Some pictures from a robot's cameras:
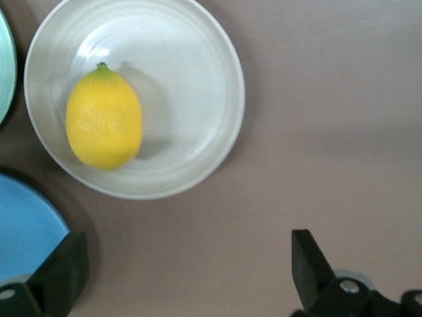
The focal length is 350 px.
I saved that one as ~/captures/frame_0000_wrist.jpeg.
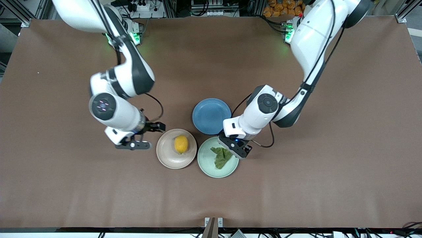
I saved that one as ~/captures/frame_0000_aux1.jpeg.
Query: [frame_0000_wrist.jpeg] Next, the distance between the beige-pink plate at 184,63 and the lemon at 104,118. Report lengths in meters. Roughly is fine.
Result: 0.09 m
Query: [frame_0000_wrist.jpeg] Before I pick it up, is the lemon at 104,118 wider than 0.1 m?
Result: Nope
